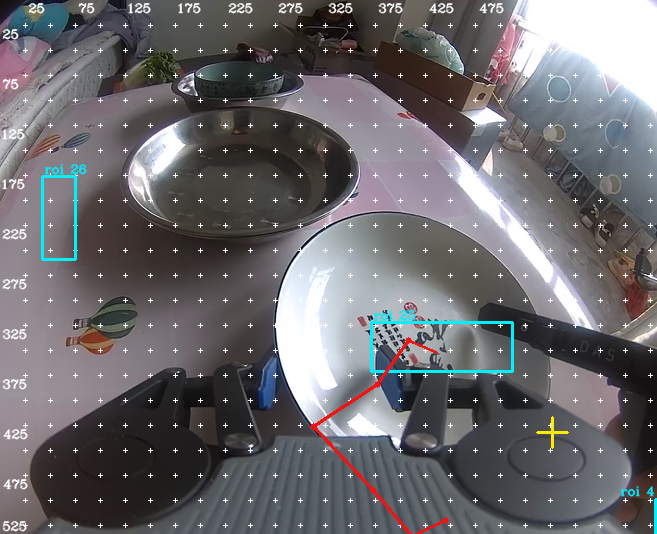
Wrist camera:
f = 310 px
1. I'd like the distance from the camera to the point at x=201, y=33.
120.1cm
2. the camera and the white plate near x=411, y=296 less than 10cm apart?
no
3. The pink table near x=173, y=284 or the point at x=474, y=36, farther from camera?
the point at x=474, y=36
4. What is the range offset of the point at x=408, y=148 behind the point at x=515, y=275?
10.8cm
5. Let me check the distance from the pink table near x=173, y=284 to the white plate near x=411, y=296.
16.0cm
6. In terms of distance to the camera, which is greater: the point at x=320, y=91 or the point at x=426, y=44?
the point at x=426, y=44
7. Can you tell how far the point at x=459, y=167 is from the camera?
36.2cm
